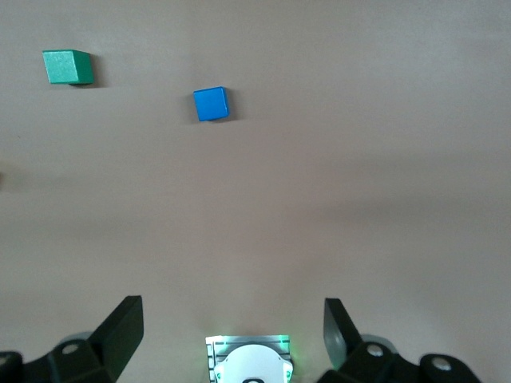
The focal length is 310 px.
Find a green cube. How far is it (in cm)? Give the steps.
Pixel: (68, 65)
Opposite edges: (68, 49), (68, 83)
Apparent size = 83 - 49 = 34 px
Real size ~ 5.1 cm
Distance from the camera = focal length * real size / apparent size = 310 * 5.1 / 34 = 46.5 cm
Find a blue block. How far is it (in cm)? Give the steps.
Pixel: (211, 104)
Opposite edges: (195, 106), (227, 101)
Apparent size = sqrt((227 - 195)**2 + (106 - 101)**2) = 32 px
Real size ~ 5.4 cm
Distance from the camera = focal length * real size / apparent size = 310 * 5.4 / 32 = 52.3 cm
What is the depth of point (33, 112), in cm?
55.9
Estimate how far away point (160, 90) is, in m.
0.551
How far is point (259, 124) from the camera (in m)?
0.573
